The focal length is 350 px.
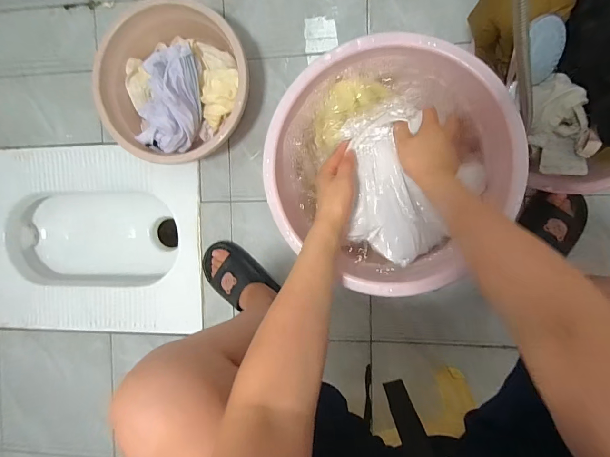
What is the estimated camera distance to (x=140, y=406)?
304 mm

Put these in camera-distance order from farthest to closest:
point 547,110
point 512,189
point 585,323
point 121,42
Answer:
1. point 121,42
2. point 547,110
3. point 512,189
4. point 585,323

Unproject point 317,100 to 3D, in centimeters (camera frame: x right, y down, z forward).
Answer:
(1.7, -17.0, 46.5)

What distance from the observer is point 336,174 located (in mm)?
433

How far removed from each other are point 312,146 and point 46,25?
0.794 meters

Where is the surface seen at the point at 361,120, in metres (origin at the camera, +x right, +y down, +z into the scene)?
(0.078, -0.147, 0.474)

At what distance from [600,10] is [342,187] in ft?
1.591

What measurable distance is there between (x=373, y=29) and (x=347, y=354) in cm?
67.6

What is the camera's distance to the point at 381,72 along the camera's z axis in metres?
0.454

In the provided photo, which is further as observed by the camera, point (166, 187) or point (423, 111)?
point (166, 187)

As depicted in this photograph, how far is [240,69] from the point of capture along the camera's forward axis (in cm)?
65.4

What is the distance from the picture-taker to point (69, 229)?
3.325ft

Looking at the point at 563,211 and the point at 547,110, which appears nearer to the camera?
the point at 547,110

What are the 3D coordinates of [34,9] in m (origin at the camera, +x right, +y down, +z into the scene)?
(-0.619, -0.504, 0.831)

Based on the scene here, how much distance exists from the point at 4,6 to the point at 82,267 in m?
0.661

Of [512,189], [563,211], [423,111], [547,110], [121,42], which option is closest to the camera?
[512,189]

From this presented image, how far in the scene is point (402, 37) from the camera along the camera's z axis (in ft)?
1.407

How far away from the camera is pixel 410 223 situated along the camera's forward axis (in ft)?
1.530

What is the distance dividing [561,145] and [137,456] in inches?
26.68

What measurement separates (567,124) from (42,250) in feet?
4.017

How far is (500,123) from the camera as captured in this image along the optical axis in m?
0.411

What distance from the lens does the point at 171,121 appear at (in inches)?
27.20

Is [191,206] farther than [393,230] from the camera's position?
Yes
